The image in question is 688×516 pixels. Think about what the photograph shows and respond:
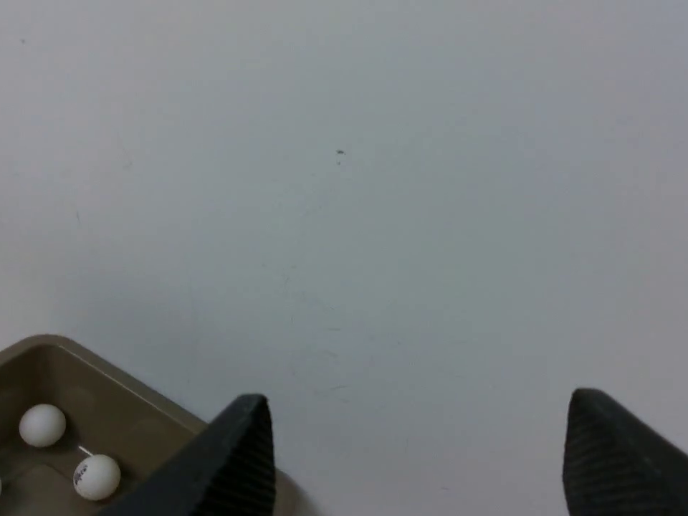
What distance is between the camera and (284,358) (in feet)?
1.818

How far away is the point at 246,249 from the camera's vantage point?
52.0 centimetres

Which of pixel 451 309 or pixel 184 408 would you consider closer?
pixel 451 309

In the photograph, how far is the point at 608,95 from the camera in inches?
14.25

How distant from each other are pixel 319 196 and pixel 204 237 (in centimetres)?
11.5

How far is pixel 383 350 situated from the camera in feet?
1.666

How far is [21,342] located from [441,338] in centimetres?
40.7

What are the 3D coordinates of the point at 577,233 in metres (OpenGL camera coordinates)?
(0.148, 0.016, -0.403)

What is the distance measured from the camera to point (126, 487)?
0.646 meters

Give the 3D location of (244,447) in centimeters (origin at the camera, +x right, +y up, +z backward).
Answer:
(-1.5, -2.9, -10.0)

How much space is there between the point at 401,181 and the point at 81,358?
0.380 meters

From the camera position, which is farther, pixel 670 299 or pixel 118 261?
pixel 118 261

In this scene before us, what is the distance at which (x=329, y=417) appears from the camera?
563 millimetres

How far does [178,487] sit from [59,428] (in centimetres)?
63.1

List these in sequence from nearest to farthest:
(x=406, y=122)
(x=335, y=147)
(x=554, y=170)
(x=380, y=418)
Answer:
(x=554, y=170), (x=406, y=122), (x=335, y=147), (x=380, y=418)

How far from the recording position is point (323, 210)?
0.474 metres

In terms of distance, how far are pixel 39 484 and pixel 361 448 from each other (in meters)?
0.306

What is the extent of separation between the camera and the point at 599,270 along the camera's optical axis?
40.7 centimetres

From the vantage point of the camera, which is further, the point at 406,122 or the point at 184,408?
the point at 184,408

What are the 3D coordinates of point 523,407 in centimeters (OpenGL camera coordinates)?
(13.4, -11.2, -47.5)

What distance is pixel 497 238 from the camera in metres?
0.427

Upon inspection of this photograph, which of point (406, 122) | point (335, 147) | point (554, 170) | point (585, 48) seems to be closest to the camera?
point (585, 48)

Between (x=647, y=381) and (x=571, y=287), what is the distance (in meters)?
0.085
